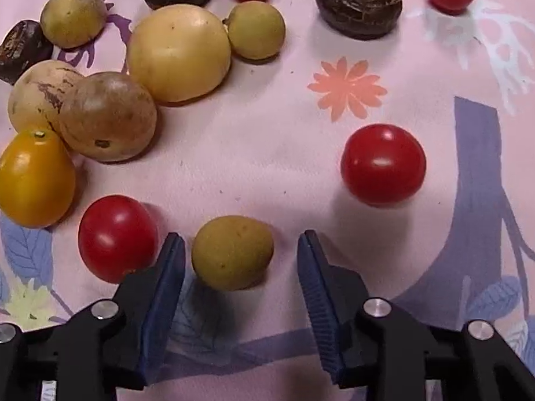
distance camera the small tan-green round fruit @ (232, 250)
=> 110 mm
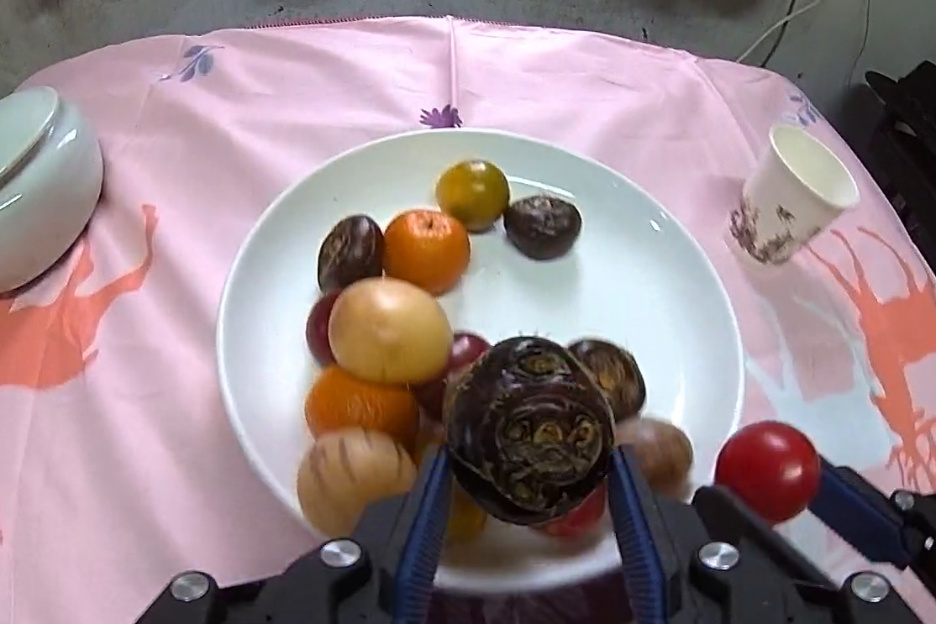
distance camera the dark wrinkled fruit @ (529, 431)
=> 111 mm
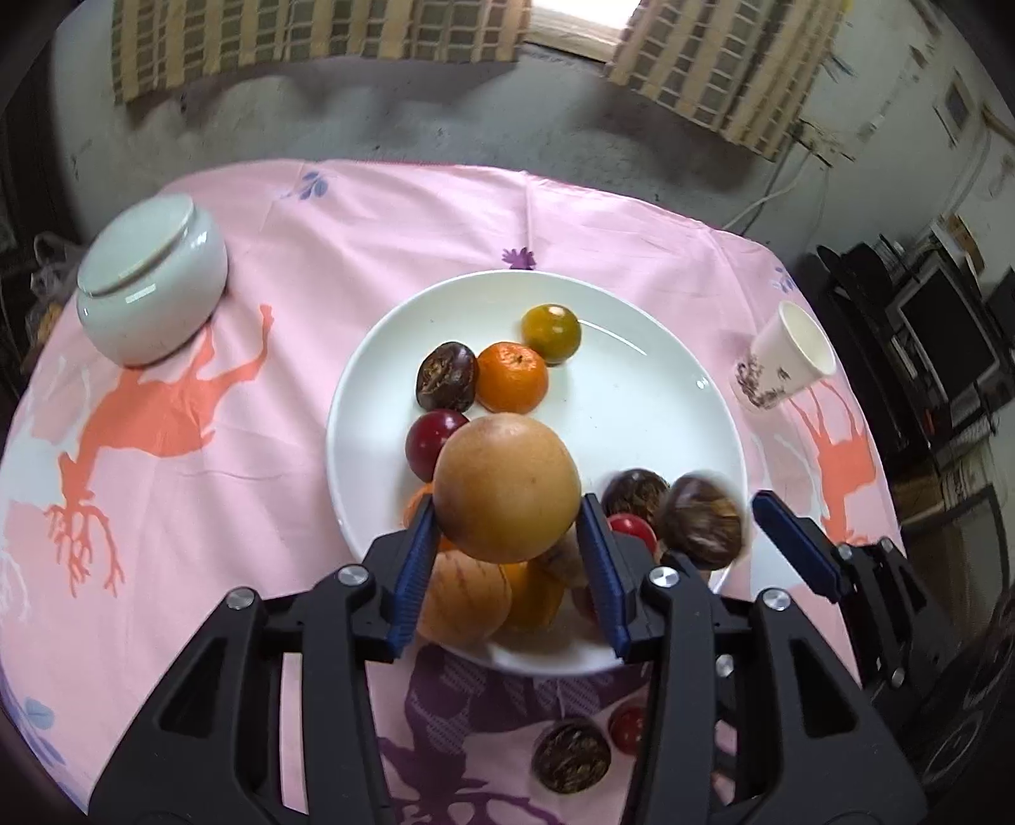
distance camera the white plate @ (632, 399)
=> 268 mm
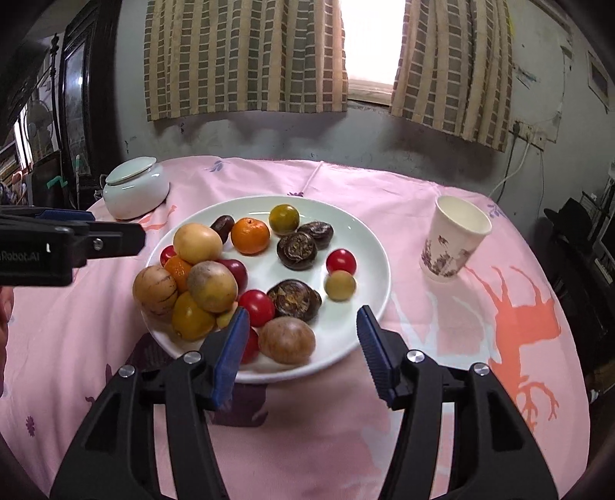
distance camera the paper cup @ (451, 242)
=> 208 mm
